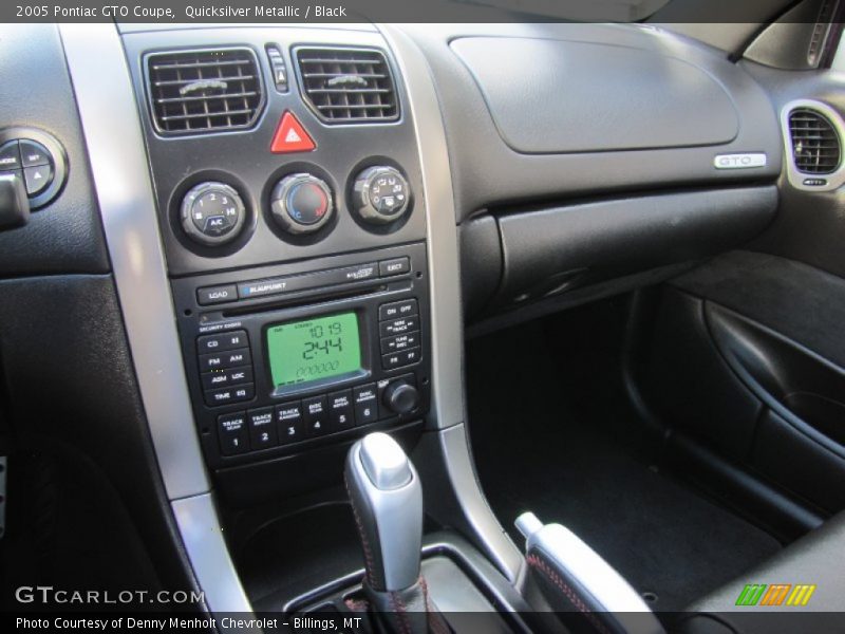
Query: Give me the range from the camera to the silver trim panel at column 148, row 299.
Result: 33.2 inches
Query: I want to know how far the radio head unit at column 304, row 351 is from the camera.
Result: 35.7 inches
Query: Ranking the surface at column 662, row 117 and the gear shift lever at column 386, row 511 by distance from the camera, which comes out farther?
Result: the surface at column 662, row 117
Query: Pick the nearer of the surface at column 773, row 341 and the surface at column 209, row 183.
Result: the surface at column 209, row 183
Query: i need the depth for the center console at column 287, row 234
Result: 34.5 inches
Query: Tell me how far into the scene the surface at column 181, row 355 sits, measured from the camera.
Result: 34.0 inches
